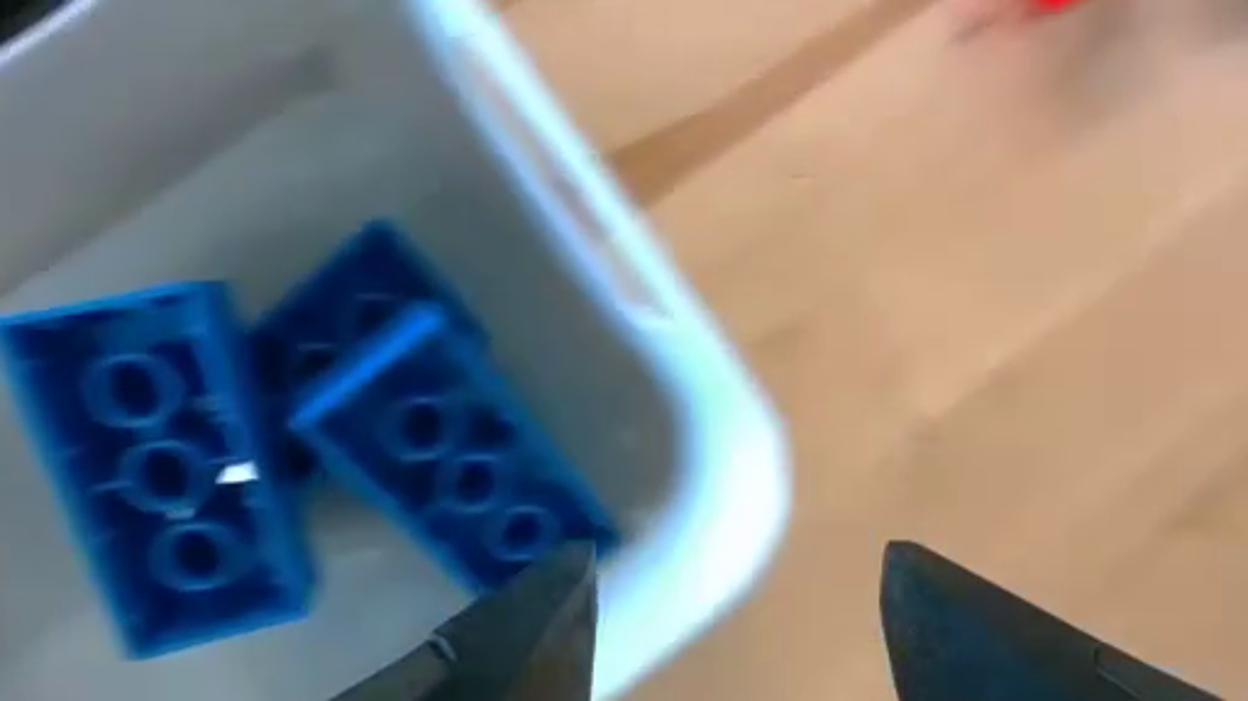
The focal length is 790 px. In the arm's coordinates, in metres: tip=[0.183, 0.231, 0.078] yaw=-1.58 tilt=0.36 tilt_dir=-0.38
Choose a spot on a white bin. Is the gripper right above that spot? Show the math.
White bin: pixel (177, 140)
Where the gripper would land: (673, 514)
Error right in the image ≈ -0.111 m
Error up in the image ≈ 0.085 m
Image right, in the arm's axes = (cos(yaw), sin(yaw)) = (cos(-1.58), sin(-1.58)) = (-0.009, -1.000)
Image up, in the arm's axes = (-sin(yaw), cos(yaw)) = (1.000, -0.009)
Move = error right × image right + error up × image up = -0.111 × (-0.009, -1.000) + 0.085 × (1.000, -0.009) = (0.086, 0.110) m
New position = tip + move = (0.183, 0.231) + (0.086, 0.110) = (0.269, 0.341) m
Distance to move = √(0.086² + 0.110²) = 0.140 m
Lined up (within 0.02 m)? 0.140 ≥ 0.02, so no
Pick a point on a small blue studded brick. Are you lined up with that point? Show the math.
Small blue studded brick: pixel (372, 279)
Where the gripper would land: (673, 514)
Error right in the image ≈ -0.068 m
Error up in the image ≈ 0.054 m
Image right, in the arm's axes = (cos(yaw), sin(yaw)) = (cos(-1.58), sin(-1.58)) = (-0.009, -1.000)
Image up, in the arm's axes = (-sin(yaw), cos(yaw)) = (1.000, -0.009)
Move = error right × image right + error up × image up = -0.068 × (-0.009, -1.000) + 0.054 × (1.000, -0.009) = (0.055, 0.068) m
New position = tip + move = (0.183, 0.231) + (0.055, 0.068) = (0.238, 0.299) m
Distance to move = √(0.055² + 0.068²) = 0.087 m
Lined up (within 0.02 m)? 0.087 ≥ 0.02, so no
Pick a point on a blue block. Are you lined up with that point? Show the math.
Blue block: pixel (123, 365)
Where the gripper would land: (673, 514)
Error right in the image ≈ -0.104 m
Error up in the image ≈ 0.033 m
Image right, in the arm's axes = (cos(yaw), sin(yaw)) = (cos(-1.58), sin(-1.58)) = (-0.009, -1.000)
Image up, in the arm's axes = (-sin(yaw), cos(yaw)) = (1.000, -0.009)
Move = error right × image right + error up × image up = -0.104 × (-0.009, -1.000) + 0.033 × (1.000, -0.009) = (0.034, 0.104) m
New position = tip + move = (0.183, 0.231) + (0.034, 0.104) = (0.217, 0.335) m
Distance to move = √(0.034² + 0.104²) = 0.109 m
Lined up (within 0.02 m)? 0.109 ≥ 0.02, so no
